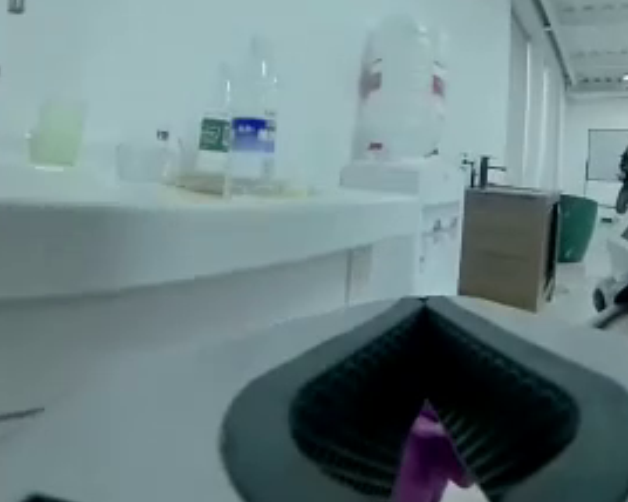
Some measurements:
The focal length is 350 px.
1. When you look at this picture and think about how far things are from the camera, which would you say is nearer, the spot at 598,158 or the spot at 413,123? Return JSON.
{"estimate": "spot at 413,123"}
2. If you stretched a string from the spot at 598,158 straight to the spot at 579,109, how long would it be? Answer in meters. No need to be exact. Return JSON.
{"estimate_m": 0.7}
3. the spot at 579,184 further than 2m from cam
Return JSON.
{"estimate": true}
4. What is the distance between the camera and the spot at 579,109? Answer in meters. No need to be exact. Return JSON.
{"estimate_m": 3.3}
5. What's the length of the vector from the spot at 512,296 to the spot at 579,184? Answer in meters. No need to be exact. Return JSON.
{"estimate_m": 3.3}
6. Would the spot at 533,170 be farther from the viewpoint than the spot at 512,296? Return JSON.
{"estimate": true}
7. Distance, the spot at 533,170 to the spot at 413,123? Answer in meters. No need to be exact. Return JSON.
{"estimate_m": 3.0}
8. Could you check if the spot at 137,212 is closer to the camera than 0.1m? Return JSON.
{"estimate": false}
